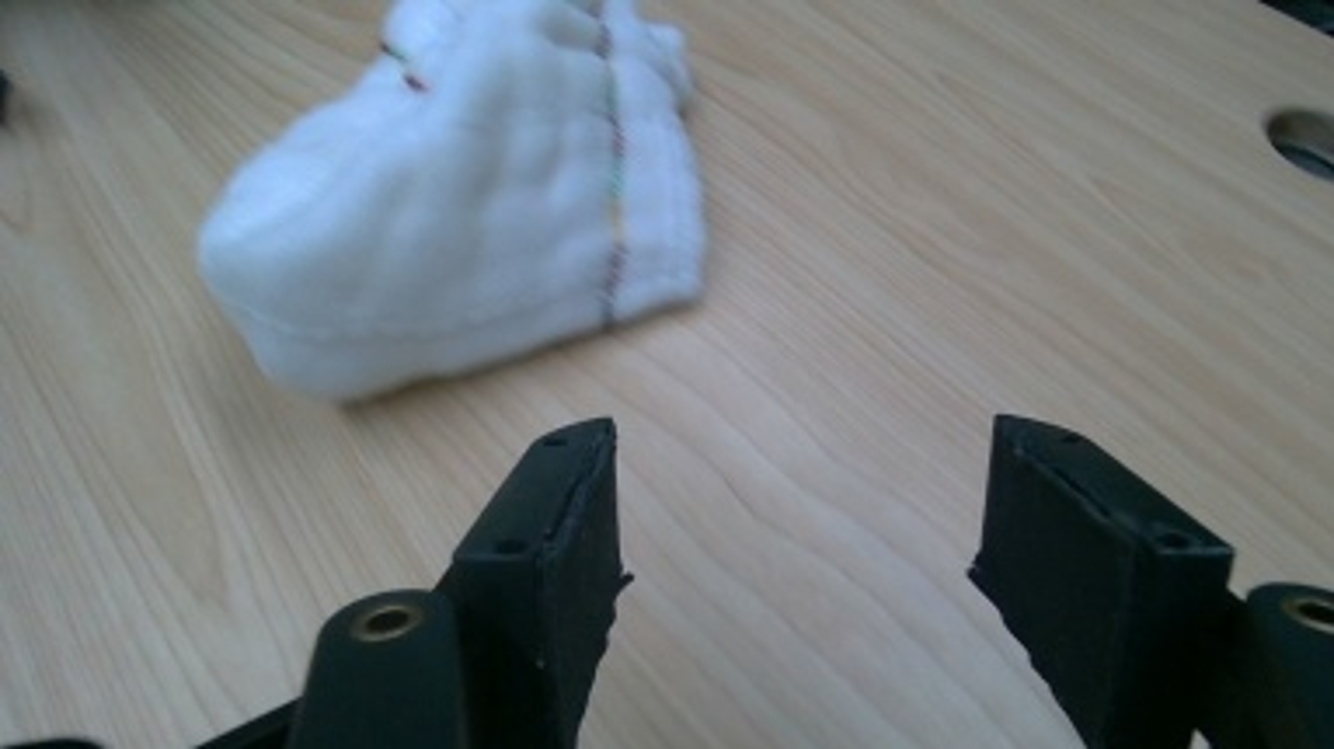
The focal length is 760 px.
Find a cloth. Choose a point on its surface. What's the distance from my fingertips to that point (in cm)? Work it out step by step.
Where the fingertips would meet: pixel (796, 475), depth ≈ 11.2 cm
Cloth: pixel (464, 200), depth ≈ 18.7 cm
Ahead = object depth - fingertip depth = 18.7 - 11.2 = 7.5 cm
Right of the fingertips ≈ -7.6 cm
Down from the fingertips ≈ -6.3 cm
Distance = √(ahead² + right² + down²) = √(7.5² + (-7.6)² + (-6.3)²) = 12.4 cm
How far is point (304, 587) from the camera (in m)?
0.169
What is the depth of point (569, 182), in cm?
20.6
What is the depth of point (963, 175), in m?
0.268
